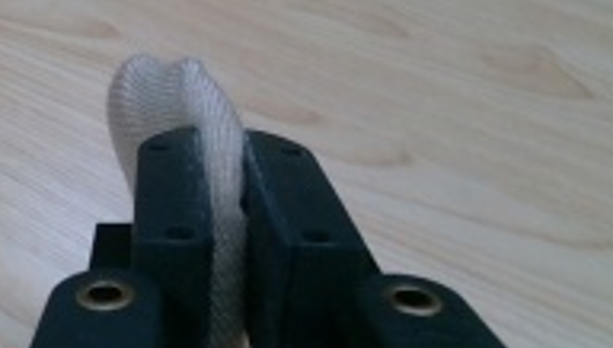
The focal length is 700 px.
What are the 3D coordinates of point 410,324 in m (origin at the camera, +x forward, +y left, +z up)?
(0.072, -0.010, -0.015)

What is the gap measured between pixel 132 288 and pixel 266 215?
0.021 m

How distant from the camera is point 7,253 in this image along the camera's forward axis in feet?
0.643

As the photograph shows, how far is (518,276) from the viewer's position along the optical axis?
0.221 m

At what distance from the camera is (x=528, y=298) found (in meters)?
0.217

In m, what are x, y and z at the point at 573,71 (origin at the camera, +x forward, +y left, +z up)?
(0.279, -0.095, 0.038)

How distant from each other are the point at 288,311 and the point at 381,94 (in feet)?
0.610

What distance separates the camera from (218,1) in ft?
0.909

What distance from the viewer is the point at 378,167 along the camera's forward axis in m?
0.238

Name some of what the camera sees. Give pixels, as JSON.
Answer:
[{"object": "sock", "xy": [177, 110]}]

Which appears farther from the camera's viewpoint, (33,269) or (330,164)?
(330,164)

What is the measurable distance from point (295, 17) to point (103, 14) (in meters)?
0.075

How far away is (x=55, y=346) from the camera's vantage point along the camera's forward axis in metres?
0.062

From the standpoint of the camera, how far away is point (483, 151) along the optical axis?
24.9 centimetres

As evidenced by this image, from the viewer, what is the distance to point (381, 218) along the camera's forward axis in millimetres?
226

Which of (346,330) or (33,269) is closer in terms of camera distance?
(346,330)

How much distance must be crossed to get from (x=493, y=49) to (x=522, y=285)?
10.0cm

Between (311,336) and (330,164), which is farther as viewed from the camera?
(330,164)
